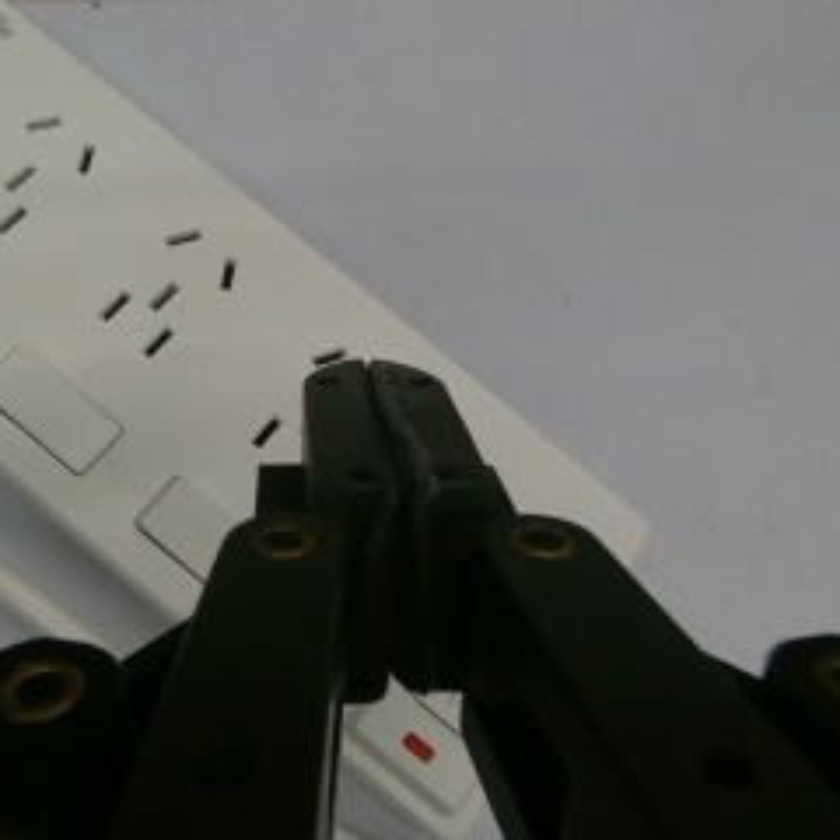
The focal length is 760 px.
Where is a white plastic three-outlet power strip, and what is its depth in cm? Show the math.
Location: (89, 306)
Edge pixels: (46, 510), (278, 225)
Size in pixels = √((278 − 46)² + (510 − 225)²) = 367 px
True size ≈ 8.4 cm
Distance = focal length × true size ÷ size in pixels = 760 × 8.4 ÷ 367 = 17.4 cm
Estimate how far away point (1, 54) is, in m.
0.183
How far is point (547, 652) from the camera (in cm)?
6.2
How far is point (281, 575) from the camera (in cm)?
7.0
